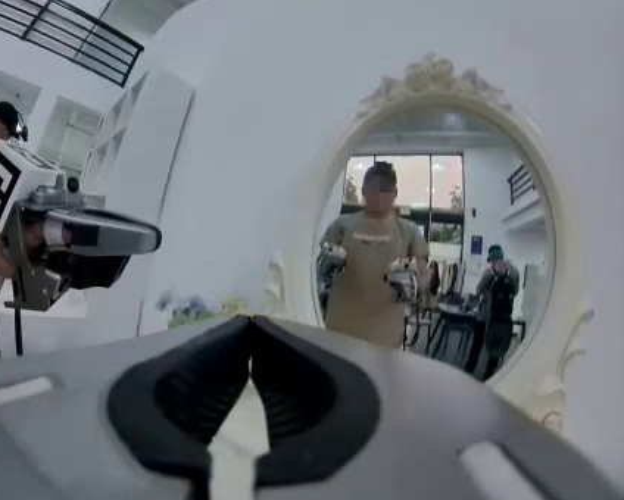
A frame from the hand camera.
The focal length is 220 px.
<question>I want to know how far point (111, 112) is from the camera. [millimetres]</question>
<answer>979</answer>
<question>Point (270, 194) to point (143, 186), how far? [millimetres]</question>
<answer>743</answer>
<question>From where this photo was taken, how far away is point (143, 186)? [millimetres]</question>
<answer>813</answer>
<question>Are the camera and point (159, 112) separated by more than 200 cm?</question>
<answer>Nope.</answer>
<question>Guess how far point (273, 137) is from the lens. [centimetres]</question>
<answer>57.4</answer>
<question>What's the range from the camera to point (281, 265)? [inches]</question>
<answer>18.7</answer>
